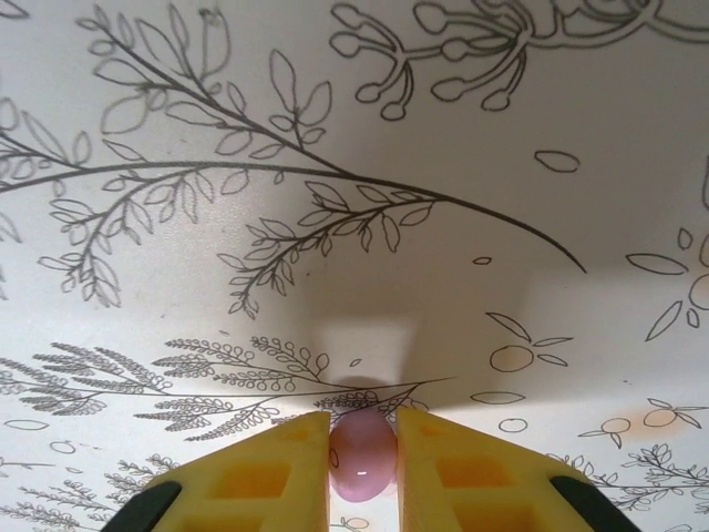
The depth of pixel (692, 420) is 9.5 cm.
In this image, the depth of pixel (134, 298) is roughly 8.2 cm.
From the lens, pixel (595, 243) is about 7.0 cm away.
Pixel (306, 159) appears at a camera distance of 6.4 cm.
Pixel (528, 416) is farther from the camera than pixel (224, 460) by 2.7 cm.
Measured from the camera, pixel (230, 234) is 7.3 cm away.
